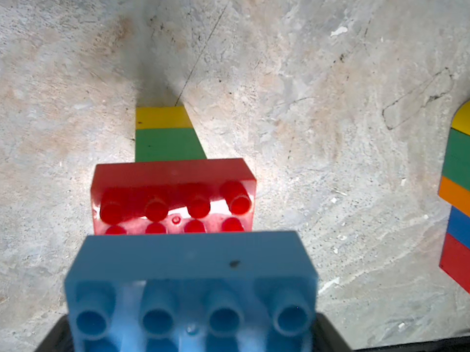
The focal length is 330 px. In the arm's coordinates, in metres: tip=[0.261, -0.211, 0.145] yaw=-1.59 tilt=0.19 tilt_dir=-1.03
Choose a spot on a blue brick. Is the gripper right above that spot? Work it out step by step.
Blue brick: at (189, 262)
Going straight down, the gripper lands at: (193, 327)
Offset right in the picture ≈ -0.001 m
Offset up in the picture ≈ 0.023 m
Picture right, in the arm's axes = (cos(yaw), sin(yaw)) = (cos(-1.59), sin(-1.59)) = (-0.019, -1.000)
Picture up, in the arm's axes = (-sin(yaw), cos(yaw)) = (1.000, -0.019)
Move = offset right × picture right + offset up × picture up = -0.001 × (-0.019, -1.000) + 0.023 × (1.000, -0.019) = (0.023, 0.001) m
New position = tip + move = (0.261, -0.211) + (0.023, 0.001) = (0.284, -0.210) m
Distance to move = √(0.023² + 0.001²) = 0.023 m
Lined up (within 0.02 m)? 0.023 ≥ 0.02, so no
